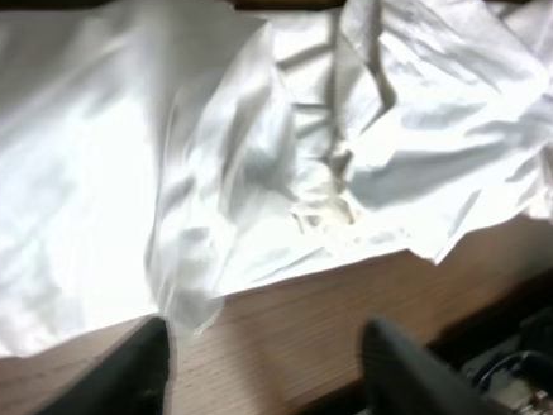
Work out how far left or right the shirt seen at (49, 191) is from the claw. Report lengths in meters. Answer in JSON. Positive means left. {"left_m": 0.082}
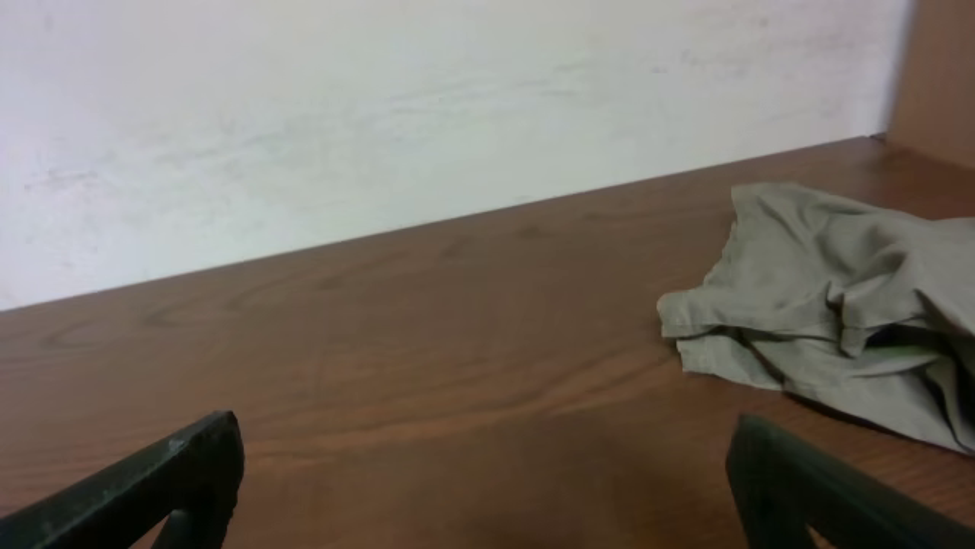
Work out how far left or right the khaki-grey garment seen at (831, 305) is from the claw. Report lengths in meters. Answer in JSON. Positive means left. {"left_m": -0.190}
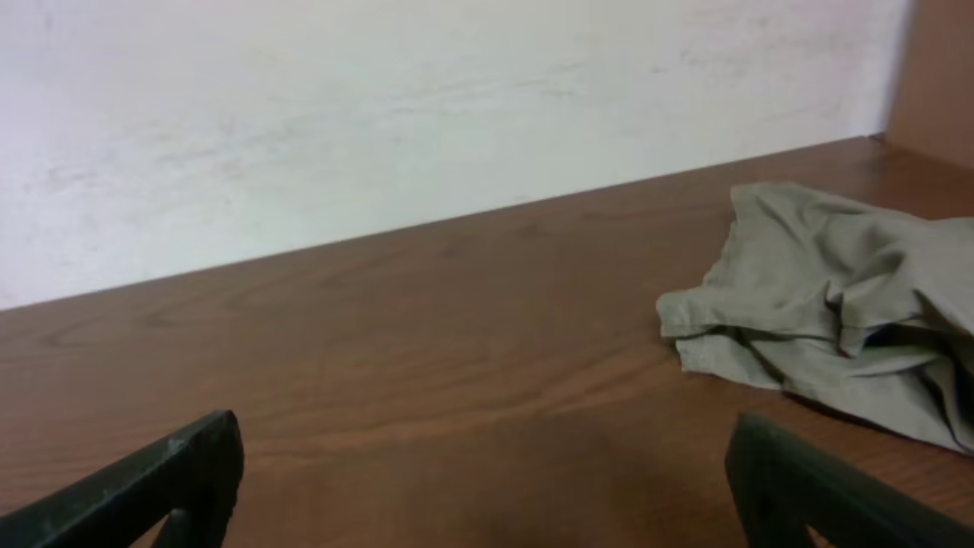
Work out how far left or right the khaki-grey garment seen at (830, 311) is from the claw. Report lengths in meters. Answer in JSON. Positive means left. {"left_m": -0.193}
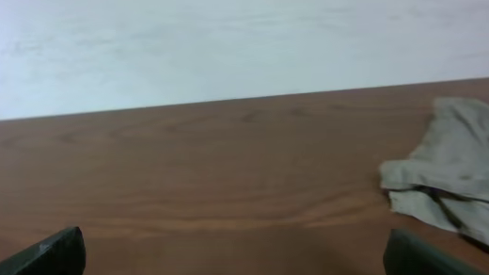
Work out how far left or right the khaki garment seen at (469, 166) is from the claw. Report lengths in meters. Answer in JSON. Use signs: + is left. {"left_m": -0.227}
